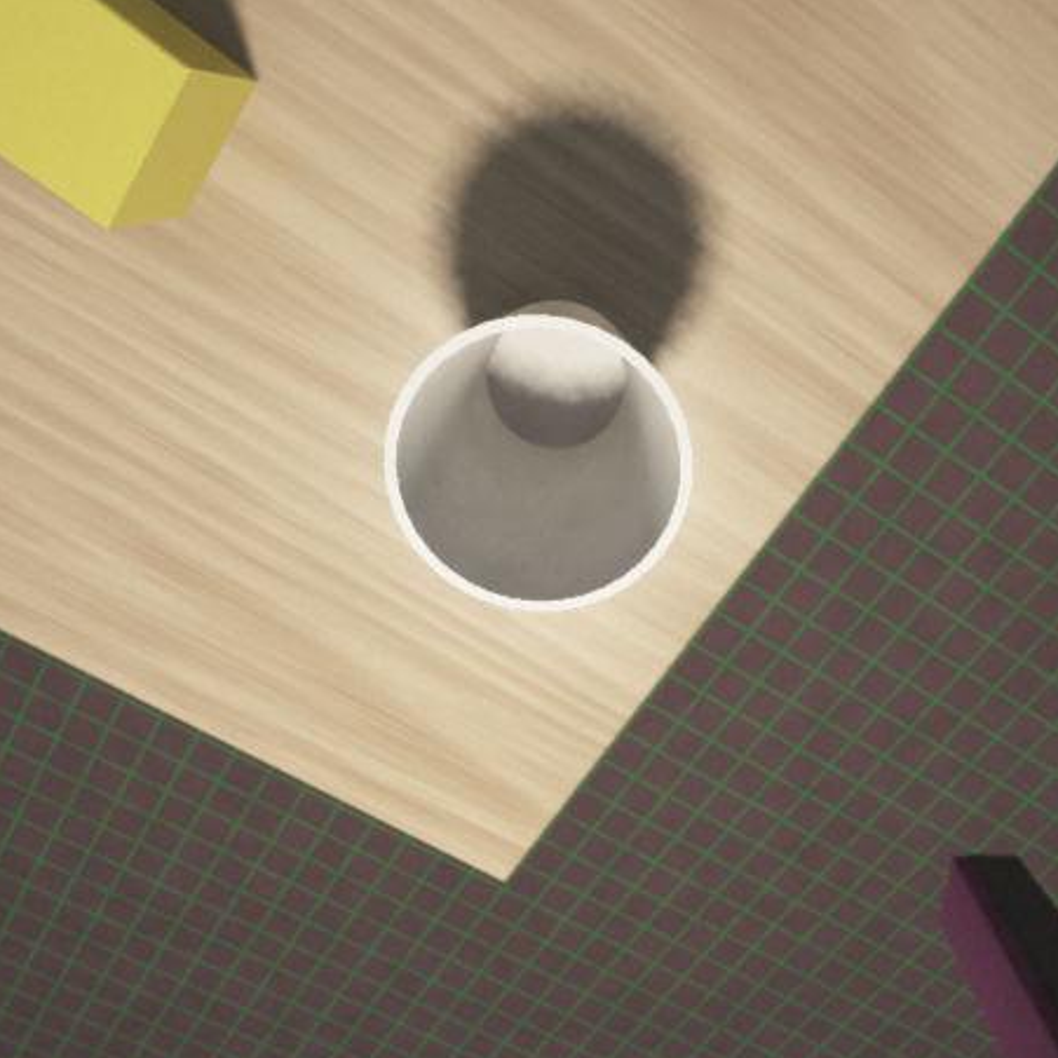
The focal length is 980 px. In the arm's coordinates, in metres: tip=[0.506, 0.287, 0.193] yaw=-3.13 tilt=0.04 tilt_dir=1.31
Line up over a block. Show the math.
Block: at (83, 78)
Spot straight below the gripper: (562, 366)
Error right in the image: about -0.132 m
Error up in the image: about 0.085 m
Image right, in the arm's axes = (cos(yaw), sin(yaw)) = (cos(-3.13), sin(-3.13)) = (-1.000, -0.012)
Image up, in the arm's axes = (-sin(yaw), cos(yaw)) = (0.012, -1.000)
Move = error right * image right + error up * image up = -0.132 * (-1.000, -0.012) + 0.085 * (0.012, -1.000) = (0.133, -0.083) m
New position = tip + move = (0.506, 0.287) + (0.133, -0.083) = (0.639, 0.204) m
Distance to move = sqrt(0.133^2 + (-0.083)^2) = 0.157 m
Lined up to begin with (within 0.02 m)? 0.157 >= 0.02, so no
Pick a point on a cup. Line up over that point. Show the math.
Cup: at (538, 460)
Spot straight below the gripper: (562, 366)
Error right in the image: about -0.007 m
Error up in the image: about -0.032 m
Image right, in the arm's axes = (cos(yaw), sin(yaw)) = (cos(-3.13), sin(-3.13)) = (-1.000, -0.012)
Image up, in the arm's axes = (-sin(yaw), cos(yaw)) = (0.012, -1.000)
Move = error right * image right + error up * image up = -0.007 * (-1.000, -0.012) + (-0.032) * (0.012, -1.000) = (0.007, 0.032) m
New position = tip + move = (0.506, 0.287) + (0.007, 0.032) = (0.513, 0.319) m
Distance to move = sqrt(0.007^2 + 0.032^2) = 0.033 m
Lined up to begin with (within 0.02 m)? 0.033 >= 0.02, so no
